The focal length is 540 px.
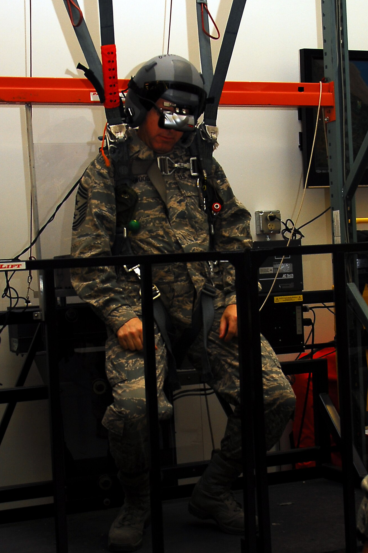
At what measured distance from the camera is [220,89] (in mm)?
2294

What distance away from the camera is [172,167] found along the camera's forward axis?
2.01m

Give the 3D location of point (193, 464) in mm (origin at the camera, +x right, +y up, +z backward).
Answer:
(36, -737, -2118)

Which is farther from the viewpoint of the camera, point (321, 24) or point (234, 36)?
point (321, 24)

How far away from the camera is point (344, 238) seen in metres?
2.59

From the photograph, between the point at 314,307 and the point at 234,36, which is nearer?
the point at 234,36

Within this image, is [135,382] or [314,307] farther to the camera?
[314,307]

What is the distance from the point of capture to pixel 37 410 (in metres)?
2.60

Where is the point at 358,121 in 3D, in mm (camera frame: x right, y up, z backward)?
(972, 863, -3018)

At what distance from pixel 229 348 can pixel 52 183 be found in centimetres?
123

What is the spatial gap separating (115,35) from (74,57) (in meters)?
0.25

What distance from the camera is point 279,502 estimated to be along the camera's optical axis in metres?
2.03

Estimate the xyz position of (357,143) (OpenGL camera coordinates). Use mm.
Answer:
(968, 738, -3010)

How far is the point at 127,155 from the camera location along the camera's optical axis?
193 cm

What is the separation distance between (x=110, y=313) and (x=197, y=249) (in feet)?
1.35

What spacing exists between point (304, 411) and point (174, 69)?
67.6 inches

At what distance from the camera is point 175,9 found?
2787 millimetres

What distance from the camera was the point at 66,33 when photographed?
8.67 ft

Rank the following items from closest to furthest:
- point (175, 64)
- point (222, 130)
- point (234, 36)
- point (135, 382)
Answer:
point (135, 382)
point (175, 64)
point (234, 36)
point (222, 130)

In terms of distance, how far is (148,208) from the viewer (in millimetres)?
1945

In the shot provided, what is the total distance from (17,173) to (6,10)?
0.77 metres

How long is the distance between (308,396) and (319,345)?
0.95ft

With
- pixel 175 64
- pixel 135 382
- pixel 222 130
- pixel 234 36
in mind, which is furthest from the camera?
pixel 222 130
